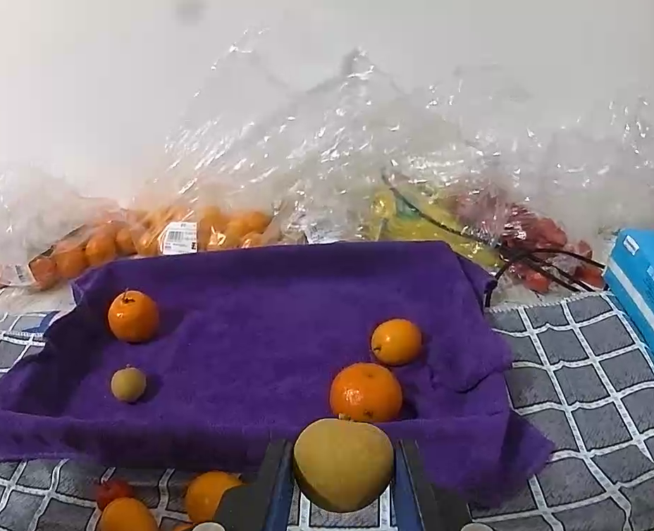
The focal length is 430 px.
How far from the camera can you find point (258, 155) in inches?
17.91

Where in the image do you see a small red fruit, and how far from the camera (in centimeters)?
(114,490), 20.0 centimeters

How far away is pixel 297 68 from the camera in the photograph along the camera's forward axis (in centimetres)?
45.6

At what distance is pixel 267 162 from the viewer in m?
0.452

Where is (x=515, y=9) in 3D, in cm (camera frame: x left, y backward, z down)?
(-20.6, -40.1, -30.5)

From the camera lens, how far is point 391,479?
0.103m

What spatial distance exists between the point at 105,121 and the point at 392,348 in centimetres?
46.1

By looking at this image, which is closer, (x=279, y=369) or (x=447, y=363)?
(x=447, y=363)

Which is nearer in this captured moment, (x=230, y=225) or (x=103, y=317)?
(x=103, y=317)

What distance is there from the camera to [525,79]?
44.0 cm

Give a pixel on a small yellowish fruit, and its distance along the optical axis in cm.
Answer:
(128,384), 27.2 cm

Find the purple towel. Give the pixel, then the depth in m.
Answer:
(264, 314), 0.359 m

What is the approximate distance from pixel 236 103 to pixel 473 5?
28.2 cm

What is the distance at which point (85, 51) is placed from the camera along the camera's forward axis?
1.449 feet

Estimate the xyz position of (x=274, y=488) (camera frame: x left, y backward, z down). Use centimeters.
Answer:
(1.2, -8.8, 5.0)

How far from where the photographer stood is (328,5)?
42.1 centimetres

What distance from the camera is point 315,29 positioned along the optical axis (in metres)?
0.434

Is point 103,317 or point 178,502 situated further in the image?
point 103,317

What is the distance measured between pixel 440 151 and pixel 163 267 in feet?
0.911

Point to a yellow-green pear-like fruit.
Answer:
[343,462]

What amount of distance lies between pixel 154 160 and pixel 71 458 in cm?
38.3
